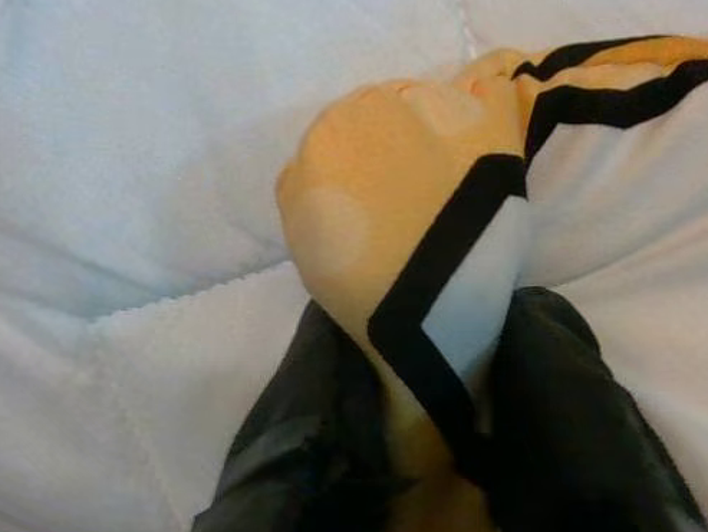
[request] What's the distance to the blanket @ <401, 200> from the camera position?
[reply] 2.7 in
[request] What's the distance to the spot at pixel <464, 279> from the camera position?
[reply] 2.6 in
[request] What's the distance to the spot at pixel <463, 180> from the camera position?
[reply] 2.8 in
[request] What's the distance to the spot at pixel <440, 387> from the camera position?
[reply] 2.7 in
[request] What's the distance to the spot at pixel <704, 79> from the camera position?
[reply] 3.7 in
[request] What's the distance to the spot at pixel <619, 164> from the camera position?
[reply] 3.7 in
